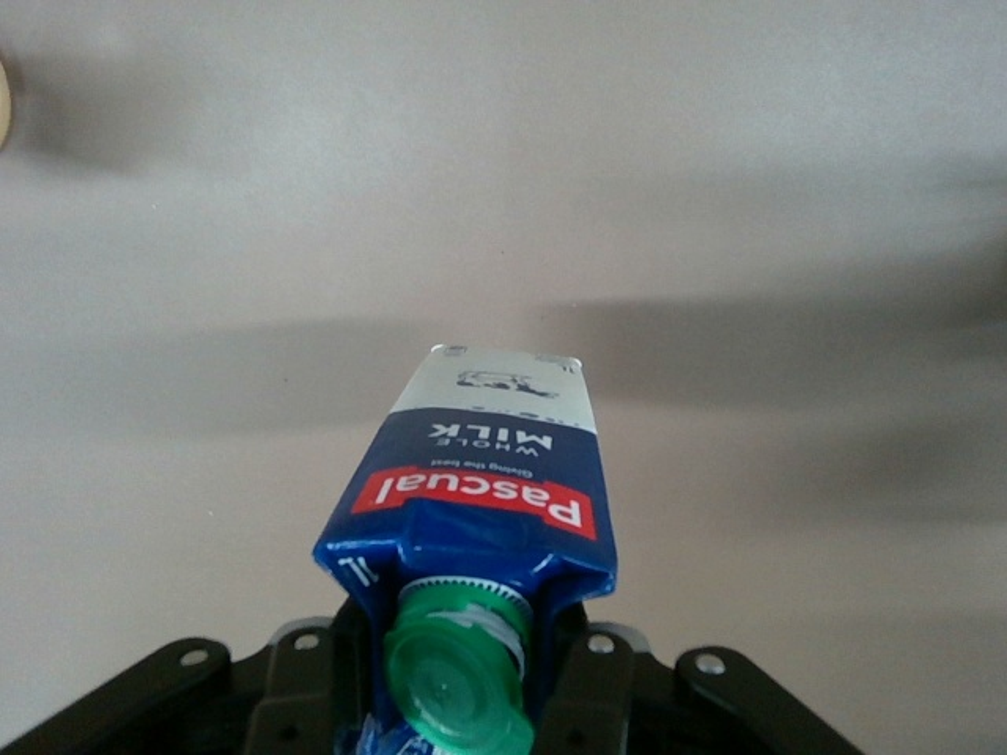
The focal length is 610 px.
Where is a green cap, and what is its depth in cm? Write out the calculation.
Position in the image: (457, 644)
Edges: (386, 666), (523, 666)
Size in the image = 523 − 386 = 137 px
Real size ≈ 2.8 cm
Depth = focal length × real size ÷ size in the image = 610 × 2.8 ÷ 137 = 12.5 cm
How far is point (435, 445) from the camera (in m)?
0.158
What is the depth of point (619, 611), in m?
0.563
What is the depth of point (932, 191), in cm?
42.8
